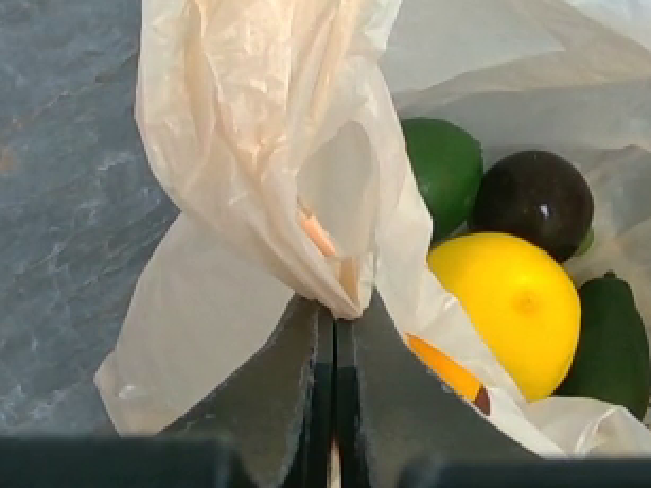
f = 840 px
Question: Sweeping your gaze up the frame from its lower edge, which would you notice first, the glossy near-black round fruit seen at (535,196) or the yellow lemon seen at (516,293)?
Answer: The yellow lemon

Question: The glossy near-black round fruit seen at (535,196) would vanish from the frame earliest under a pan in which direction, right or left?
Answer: Left

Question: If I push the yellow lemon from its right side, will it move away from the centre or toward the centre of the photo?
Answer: Toward the centre

